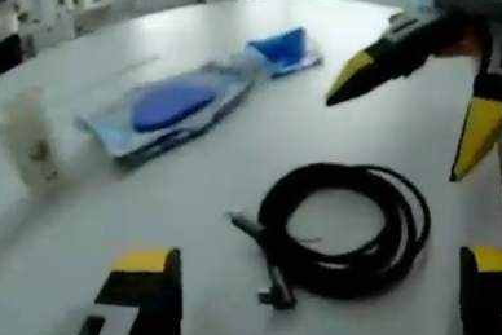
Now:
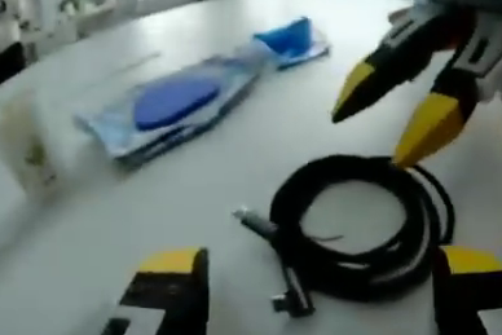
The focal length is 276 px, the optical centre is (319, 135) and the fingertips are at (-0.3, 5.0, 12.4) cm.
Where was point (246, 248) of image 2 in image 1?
[234, 246]
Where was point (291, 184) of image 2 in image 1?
[278, 189]
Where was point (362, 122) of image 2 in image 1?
[349, 131]
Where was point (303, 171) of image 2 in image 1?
[289, 177]
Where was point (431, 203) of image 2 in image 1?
[408, 209]
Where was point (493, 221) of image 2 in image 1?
[469, 226]
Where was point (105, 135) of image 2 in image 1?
[104, 135]
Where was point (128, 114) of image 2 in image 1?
[127, 115]
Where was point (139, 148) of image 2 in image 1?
[137, 149]
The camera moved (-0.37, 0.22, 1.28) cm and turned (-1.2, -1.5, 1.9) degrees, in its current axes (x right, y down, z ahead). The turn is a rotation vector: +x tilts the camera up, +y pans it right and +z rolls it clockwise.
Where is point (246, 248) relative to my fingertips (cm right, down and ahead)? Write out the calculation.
In image 1: (234, 246)
Lens distortion: too large to triangulate
Depth ≈ 13.9 cm
Right of the camera ≈ -4.0 cm
Down from the camera ≈ 6.3 cm
Offset = (right, down, depth) - fingertips = (-4.0, 6.3, 13.9) - (-0.3, 5.0, 12.4) = (-3.7, 1.3, 1.5) cm
Between the fingers? maybe
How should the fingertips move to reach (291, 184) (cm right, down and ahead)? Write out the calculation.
In image 1: (278, 189)
Lens distortion: small
Without the rotation = (278, 189) rotated by (1.2, 1.5, -1.9) degrees = (287, 184)
Parallax in x = 287 - 291 = -4 px, too small to triangulate
Depth ≈ 17.3 cm
Right of the camera = (x - centre x) · depth / focal length = (291 - 319) · 17.3 / 276 = -1.8 cm
Down from the camera = (y - centre y) · depth / focal length = (184 - 135) · 17.3 / 276 = 3.1 cm
Offset = (right, down, depth) - fingertips = (-1.8, 3.1, 17.3) - (-0.3, 5.0, 12.4) = (-1.5, -1.9, 4.9) cm
Between the fingers? no
